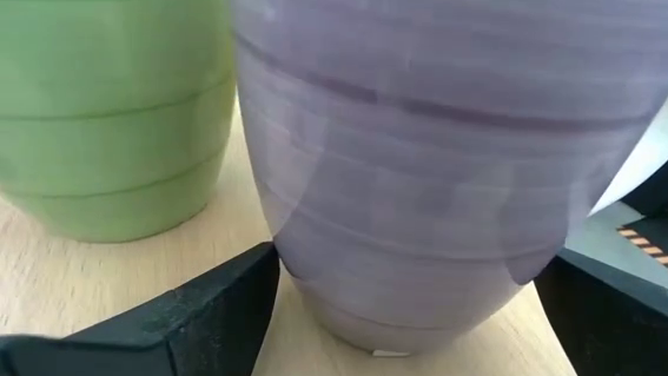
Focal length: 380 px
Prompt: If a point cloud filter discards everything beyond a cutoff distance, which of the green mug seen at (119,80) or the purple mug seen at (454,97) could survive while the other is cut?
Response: the purple mug

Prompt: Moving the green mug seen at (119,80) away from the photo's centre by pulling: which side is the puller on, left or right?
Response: left

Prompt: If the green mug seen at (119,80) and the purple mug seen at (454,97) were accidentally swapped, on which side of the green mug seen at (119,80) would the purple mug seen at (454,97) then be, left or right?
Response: left

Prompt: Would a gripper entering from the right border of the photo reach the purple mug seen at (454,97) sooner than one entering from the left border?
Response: yes

